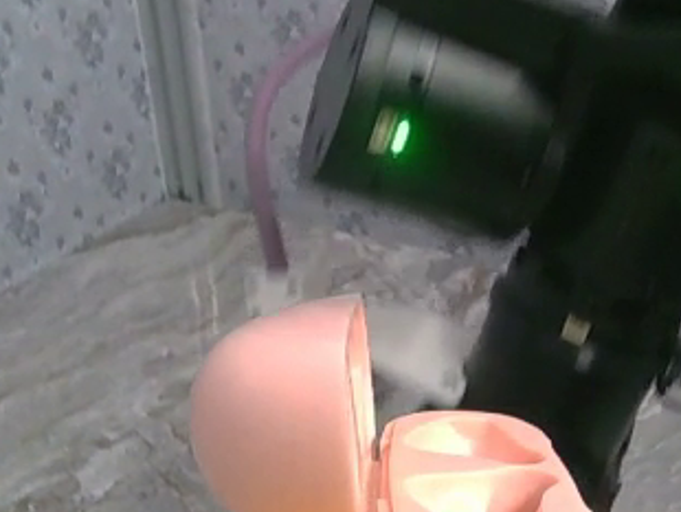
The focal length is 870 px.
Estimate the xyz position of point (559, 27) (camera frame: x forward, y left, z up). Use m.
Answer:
(0.214, -0.055, 0.057)

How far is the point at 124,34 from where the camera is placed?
865 mm

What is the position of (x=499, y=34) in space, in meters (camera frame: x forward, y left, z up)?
(0.214, -0.040, 0.055)

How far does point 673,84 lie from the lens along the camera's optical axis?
21.1 cm

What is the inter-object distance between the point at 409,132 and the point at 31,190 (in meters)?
0.65

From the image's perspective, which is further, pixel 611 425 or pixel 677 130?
pixel 611 425

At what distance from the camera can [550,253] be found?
247 mm

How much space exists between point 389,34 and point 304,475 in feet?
0.50

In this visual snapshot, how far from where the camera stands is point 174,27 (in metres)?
0.89

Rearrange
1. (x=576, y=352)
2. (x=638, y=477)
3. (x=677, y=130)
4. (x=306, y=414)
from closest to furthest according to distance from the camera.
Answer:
(x=306, y=414)
(x=677, y=130)
(x=576, y=352)
(x=638, y=477)

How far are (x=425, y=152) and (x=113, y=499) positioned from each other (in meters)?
0.37

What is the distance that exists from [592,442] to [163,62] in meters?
0.74

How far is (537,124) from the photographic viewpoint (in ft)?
0.72

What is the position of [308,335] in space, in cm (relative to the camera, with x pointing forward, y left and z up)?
(8.1, 0.3, -0.7)

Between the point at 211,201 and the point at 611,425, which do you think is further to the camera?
the point at 211,201

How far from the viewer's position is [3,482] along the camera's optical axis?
1.749 ft

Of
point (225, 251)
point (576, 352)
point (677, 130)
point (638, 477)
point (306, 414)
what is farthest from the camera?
point (225, 251)

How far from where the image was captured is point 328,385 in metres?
0.07

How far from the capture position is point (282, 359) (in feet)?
0.26

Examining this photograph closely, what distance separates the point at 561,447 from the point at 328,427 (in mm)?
194

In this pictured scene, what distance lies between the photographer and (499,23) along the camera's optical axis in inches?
8.38

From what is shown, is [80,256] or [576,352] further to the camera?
[80,256]

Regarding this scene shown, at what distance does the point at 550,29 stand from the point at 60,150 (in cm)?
67.7
